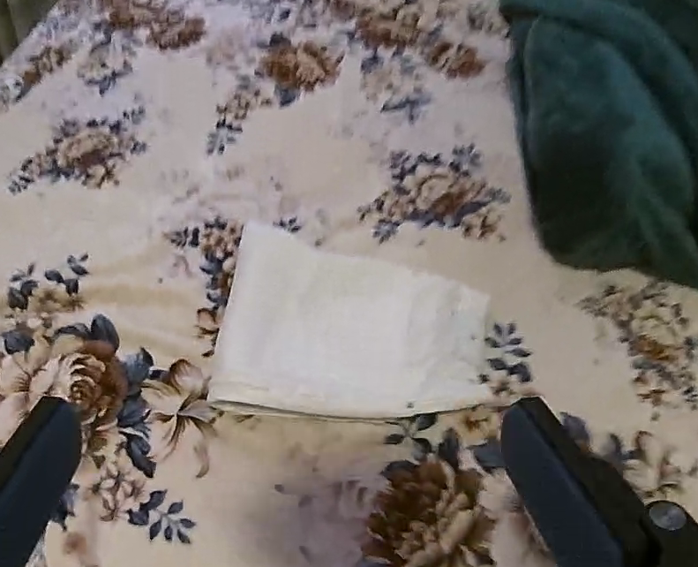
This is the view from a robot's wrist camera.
Can you tell how far point 576,26 is from the camera? Reply in plain English.
From the lens, point 576,26 is about 800 millimetres away.
Which is at less depth: the bed near 143,540 or the white pants near 350,331? Reply in plain English.
In this photo, of the bed near 143,540 and the white pants near 350,331, the one closer to the camera is the bed.
The dark teal blanket near 673,114 — depth? Reply in plain English.
Measured from the camera, the dark teal blanket near 673,114 is 672 millimetres away.
Hey, which is nearer the camera, point 198,428 or point 412,22? Reply in plain English.
Of the two, point 198,428 and point 412,22, the one nearest the camera is point 198,428.
How far is point 476,487 from me, looking through this camera? Reply in plain English.
Point 476,487 has a depth from the camera of 525 millimetres.
Between the white pants near 350,331 and the dark teal blanket near 673,114, how far is it? Reply in plain English.
The white pants near 350,331 lies at a distance from the dark teal blanket near 673,114 of about 573 millimetres.
Does point 364,76 or point 376,415 sit farther from the camera? Reply in plain English.
Of point 364,76 and point 376,415, the one sitting further away is point 364,76.
How much distance separates the camera from point 168,363? Reply in plain English.
In this image, the depth of point 168,363 is roughly 557 millimetres.
